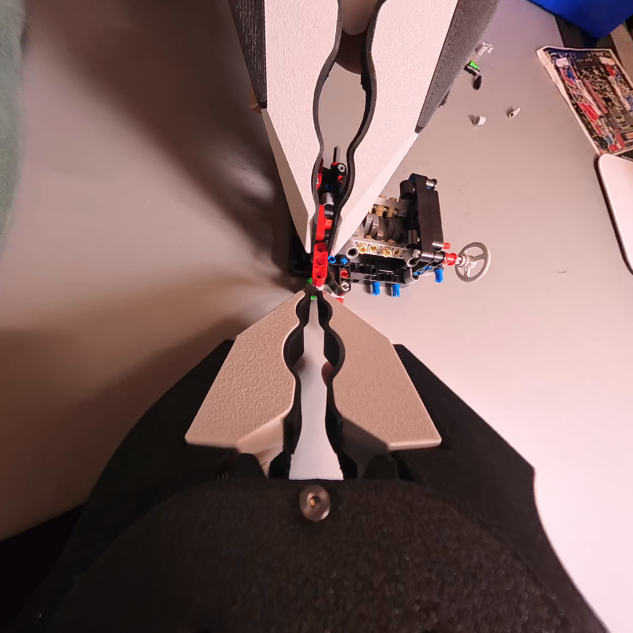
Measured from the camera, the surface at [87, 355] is 0.13 meters away.
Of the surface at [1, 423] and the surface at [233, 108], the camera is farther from the surface at [233, 108].
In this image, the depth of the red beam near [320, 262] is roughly 0.14 meters.
